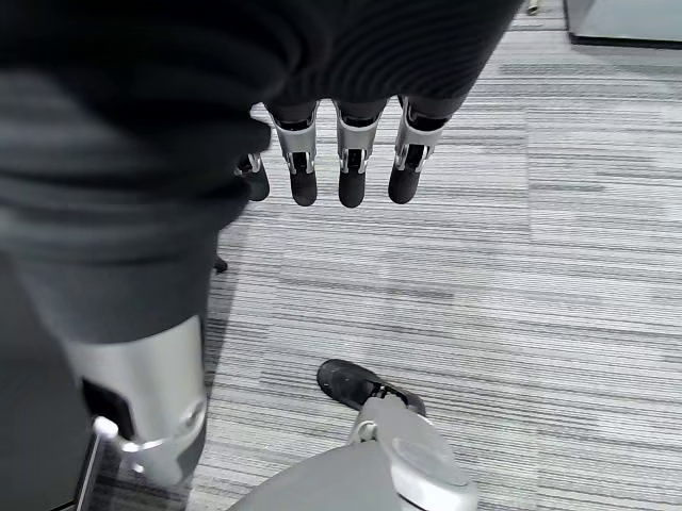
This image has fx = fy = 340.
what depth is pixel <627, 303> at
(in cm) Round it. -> approx. 55 cm
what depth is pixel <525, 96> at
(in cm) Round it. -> approx. 69 cm
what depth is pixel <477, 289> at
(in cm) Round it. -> approx. 59 cm
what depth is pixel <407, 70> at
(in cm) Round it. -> approx. 8 cm
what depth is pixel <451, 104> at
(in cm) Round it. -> approx. 11 cm
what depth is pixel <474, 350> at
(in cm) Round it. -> approx. 56 cm
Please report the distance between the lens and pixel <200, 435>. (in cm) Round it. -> approx. 9 cm
